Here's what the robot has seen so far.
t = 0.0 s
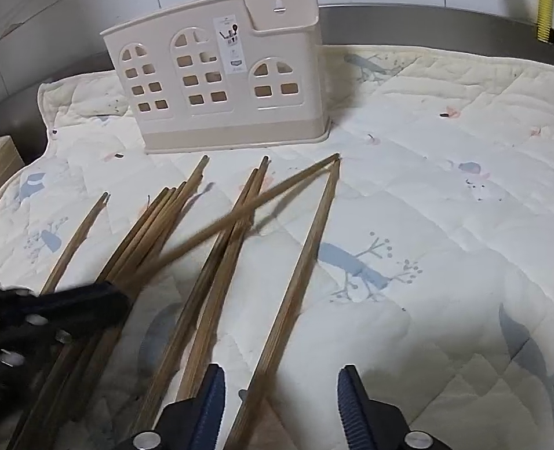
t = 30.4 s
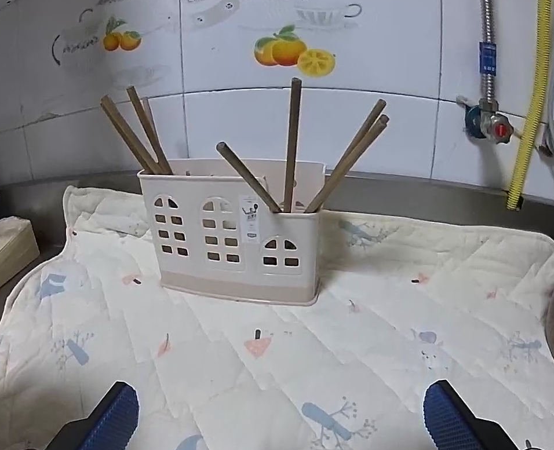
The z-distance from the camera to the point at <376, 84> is 416 millimeters.
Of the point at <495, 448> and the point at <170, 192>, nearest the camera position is the point at <495, 448>.
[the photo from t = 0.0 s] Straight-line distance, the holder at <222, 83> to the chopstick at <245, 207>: 123 millimeters.
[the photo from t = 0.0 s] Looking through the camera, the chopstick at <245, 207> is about 249 millimeters away.
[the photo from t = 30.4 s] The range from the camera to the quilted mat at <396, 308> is 374 millimeters.
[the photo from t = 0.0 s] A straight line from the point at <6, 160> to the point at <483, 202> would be 625 millimeters long.
